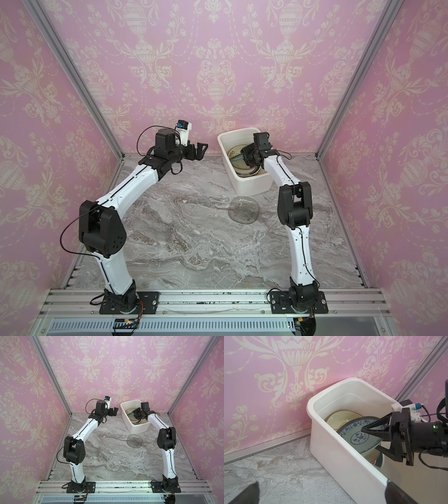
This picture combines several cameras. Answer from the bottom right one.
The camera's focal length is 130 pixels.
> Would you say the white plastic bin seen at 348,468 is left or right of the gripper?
right
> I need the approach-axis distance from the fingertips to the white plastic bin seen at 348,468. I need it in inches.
around 5.6 inches
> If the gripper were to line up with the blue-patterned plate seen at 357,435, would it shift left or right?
right
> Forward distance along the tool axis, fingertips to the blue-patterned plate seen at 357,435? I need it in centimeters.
around 21.0 centimeters
